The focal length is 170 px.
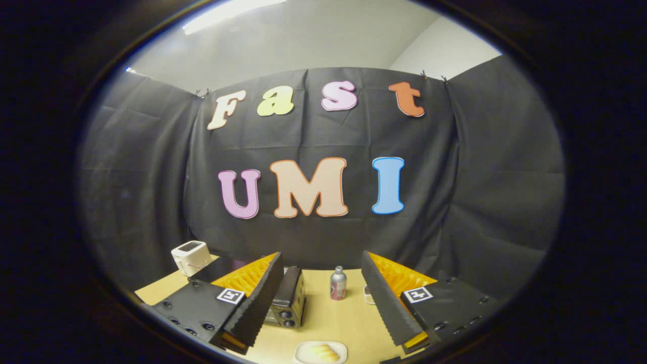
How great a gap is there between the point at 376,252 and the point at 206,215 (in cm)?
103.9

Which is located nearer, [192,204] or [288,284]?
[288,284]

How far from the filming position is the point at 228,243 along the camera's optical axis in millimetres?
835

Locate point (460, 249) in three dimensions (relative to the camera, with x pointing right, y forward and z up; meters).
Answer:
(0.741, 0.632, -0.388)

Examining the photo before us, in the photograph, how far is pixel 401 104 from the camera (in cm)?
71.4

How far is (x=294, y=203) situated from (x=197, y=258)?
0.61m

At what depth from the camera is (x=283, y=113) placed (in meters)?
0.78

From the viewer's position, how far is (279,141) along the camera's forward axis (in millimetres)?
779

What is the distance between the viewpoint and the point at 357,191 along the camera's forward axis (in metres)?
0.76

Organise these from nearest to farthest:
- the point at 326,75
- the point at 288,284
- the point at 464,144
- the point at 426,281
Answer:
the point at 426,281 < the point at 288,284 < the point at 464,144 < the point at 326,75

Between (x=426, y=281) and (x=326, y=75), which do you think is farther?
(x=326, y=75)

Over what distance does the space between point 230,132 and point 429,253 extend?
1.47 meters

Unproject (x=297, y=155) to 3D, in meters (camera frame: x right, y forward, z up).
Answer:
(-0.142, 0.770, 0.182)

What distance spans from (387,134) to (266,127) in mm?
625

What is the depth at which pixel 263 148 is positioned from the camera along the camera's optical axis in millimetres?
789

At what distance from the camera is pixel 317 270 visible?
80.9 cm

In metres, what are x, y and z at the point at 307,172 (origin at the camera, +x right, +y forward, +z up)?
(-0.097, 0.769, 0.089)

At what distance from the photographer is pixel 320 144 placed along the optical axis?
760mm

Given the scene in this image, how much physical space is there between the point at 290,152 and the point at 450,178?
861 mm

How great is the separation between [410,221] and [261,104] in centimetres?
110.2

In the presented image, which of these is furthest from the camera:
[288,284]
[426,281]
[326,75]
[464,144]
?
[326,75]

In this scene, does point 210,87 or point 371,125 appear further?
point 210,87

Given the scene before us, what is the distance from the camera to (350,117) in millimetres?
744
